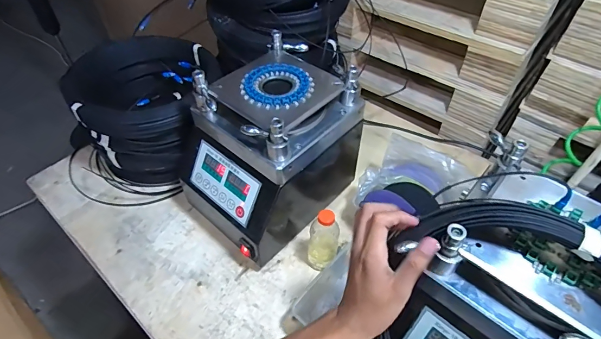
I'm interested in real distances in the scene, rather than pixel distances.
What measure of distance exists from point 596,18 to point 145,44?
3.003 feet

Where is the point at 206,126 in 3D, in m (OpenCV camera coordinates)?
(-0.161, -0.074, 0.620)

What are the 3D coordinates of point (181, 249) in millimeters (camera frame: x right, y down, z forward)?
(-232, 157, 707)

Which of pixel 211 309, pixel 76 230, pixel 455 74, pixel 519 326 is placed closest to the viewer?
pixel 519 326

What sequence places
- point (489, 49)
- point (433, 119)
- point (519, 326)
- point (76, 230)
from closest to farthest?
point (519, 326) → point (76, 230) → point (489, 49) → point (433, 119)

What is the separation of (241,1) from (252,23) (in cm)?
5.5

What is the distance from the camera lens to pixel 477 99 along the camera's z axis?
0.907 metres

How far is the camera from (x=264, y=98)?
0.562 meters

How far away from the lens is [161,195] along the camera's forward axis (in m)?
0.791

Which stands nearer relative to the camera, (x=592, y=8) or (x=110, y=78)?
(x=592, y=8)

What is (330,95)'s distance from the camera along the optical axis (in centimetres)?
58.1

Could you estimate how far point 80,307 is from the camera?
4.825ft

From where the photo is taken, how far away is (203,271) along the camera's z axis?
2.204 ft

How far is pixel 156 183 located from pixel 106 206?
0.366 ft

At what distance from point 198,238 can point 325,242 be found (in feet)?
0.868

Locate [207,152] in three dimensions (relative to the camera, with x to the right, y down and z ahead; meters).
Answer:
(-0.163, -0.030, 0.633)

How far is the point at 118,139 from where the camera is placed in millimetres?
718

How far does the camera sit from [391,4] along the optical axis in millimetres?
952

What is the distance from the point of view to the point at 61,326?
142.7 cm

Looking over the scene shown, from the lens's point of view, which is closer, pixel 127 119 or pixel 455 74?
pixel 127 119

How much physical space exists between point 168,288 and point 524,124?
853 mm

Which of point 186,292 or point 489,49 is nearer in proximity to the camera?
point 186,292

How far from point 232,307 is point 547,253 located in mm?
475
